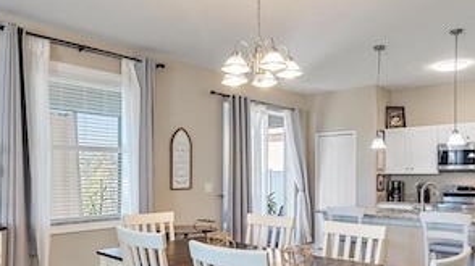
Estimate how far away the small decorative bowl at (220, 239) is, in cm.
290.2
